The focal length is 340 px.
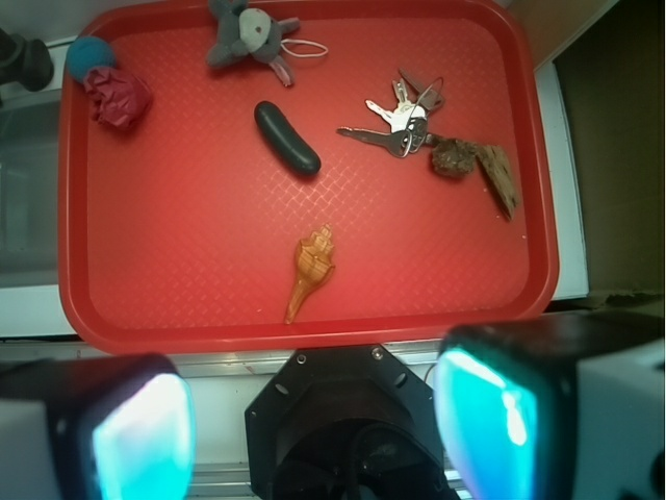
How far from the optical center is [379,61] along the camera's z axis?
0.298 m

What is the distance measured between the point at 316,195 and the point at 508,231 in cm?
16.9

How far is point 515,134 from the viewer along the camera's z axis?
11.73 inches

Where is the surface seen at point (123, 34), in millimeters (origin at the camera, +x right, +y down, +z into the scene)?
(-175, -200, 292)

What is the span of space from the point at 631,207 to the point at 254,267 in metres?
0.304

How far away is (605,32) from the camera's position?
24.1 centimetres

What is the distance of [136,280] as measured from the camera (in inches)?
11.12

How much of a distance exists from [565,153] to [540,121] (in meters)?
0.042

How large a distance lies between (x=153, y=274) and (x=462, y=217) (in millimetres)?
266

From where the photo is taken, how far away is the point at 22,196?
0.937ft

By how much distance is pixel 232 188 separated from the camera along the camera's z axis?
0.288 meters

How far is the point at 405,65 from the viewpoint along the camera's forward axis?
298 millimetres

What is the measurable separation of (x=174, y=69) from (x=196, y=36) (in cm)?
3.6

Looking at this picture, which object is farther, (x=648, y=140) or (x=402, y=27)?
(x=402, y=27)

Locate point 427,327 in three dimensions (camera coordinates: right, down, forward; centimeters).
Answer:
(8.9, 5.8, 27.4)

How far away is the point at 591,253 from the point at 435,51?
0.750 ft

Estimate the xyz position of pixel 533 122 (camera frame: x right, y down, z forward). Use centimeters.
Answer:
(18.9, -11.5, 28.6)

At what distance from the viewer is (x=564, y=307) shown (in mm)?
293

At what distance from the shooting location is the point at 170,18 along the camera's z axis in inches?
11.33
